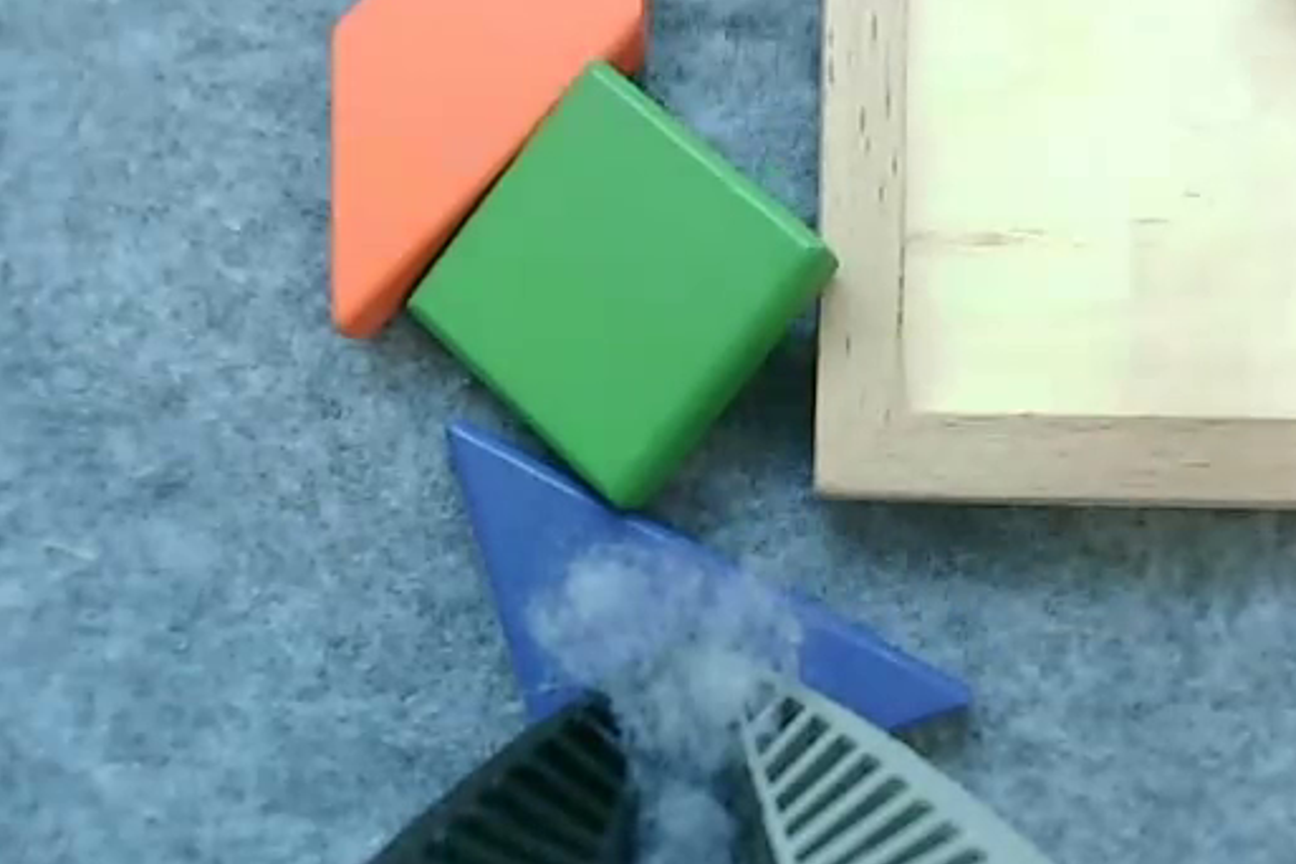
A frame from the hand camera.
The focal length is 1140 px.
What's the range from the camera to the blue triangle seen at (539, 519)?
12.4 centimeters
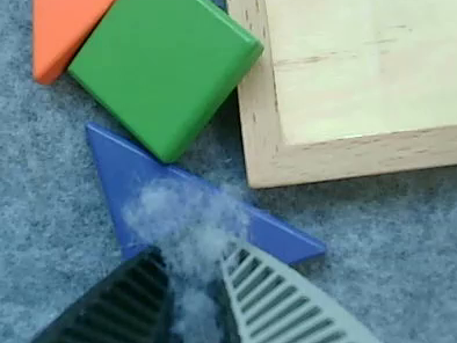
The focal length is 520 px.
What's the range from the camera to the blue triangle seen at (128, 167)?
12.4 centimeters
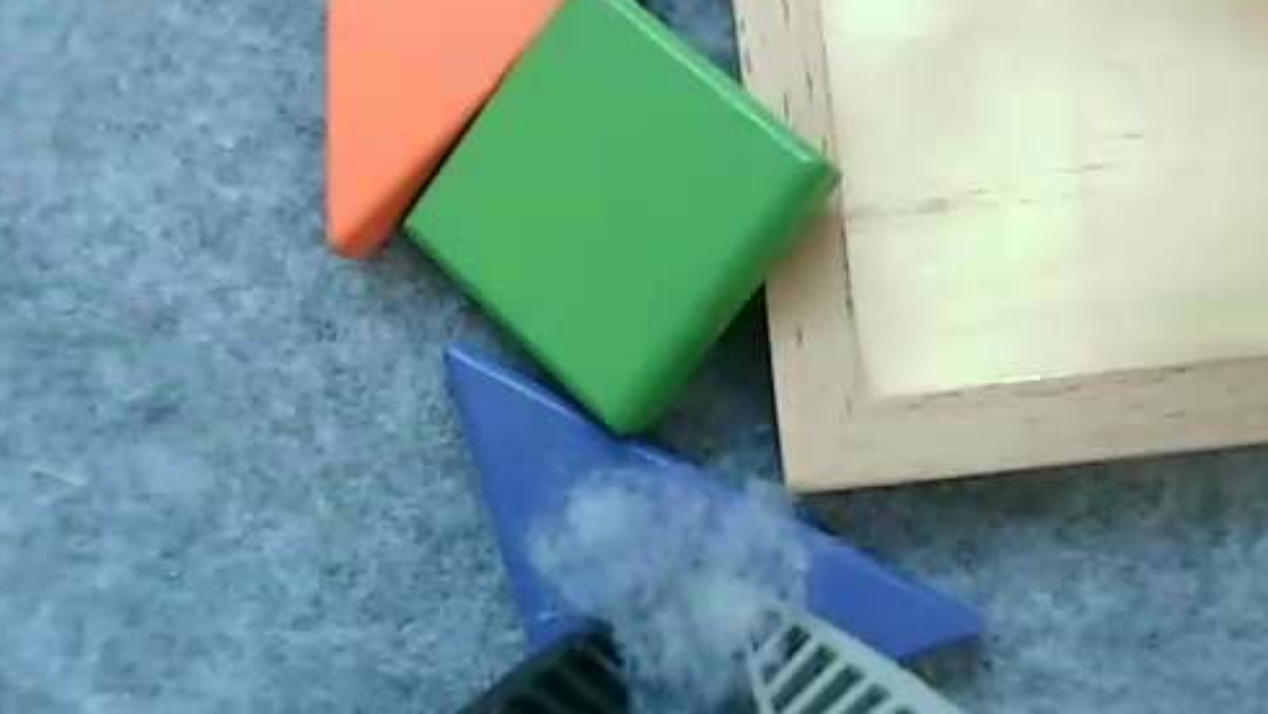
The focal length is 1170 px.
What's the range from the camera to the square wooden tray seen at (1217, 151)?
13.0 centimeters
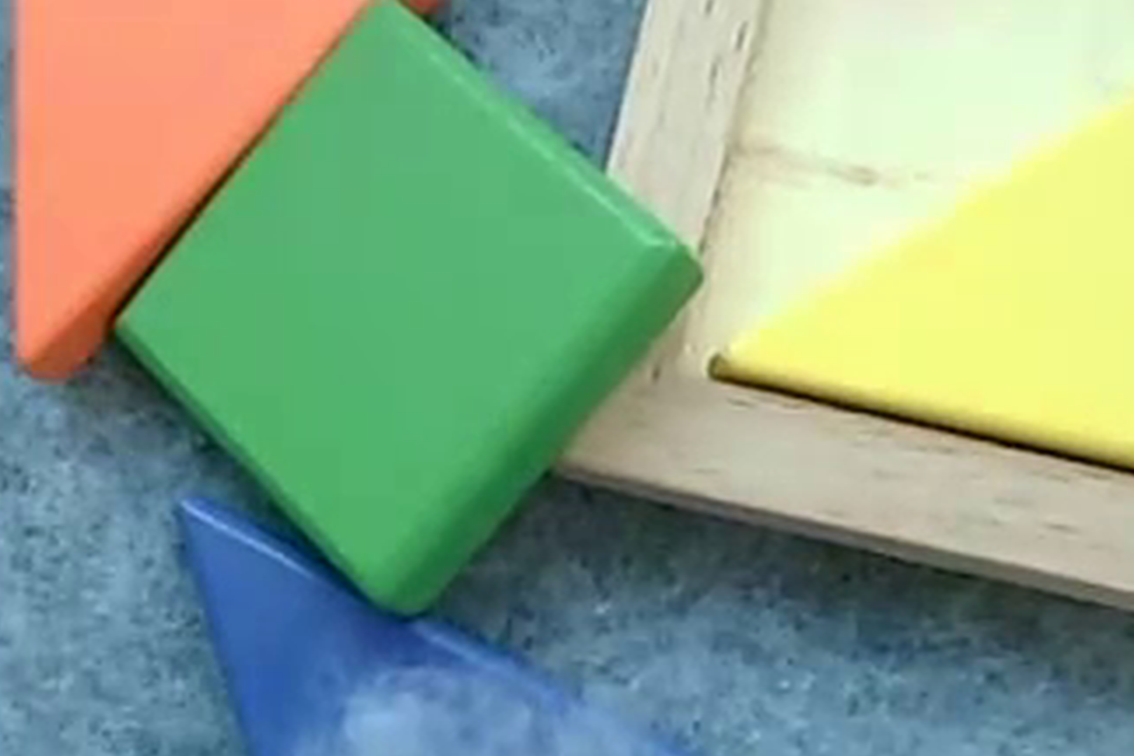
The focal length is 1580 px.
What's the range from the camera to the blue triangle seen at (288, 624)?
12.4 centimeters
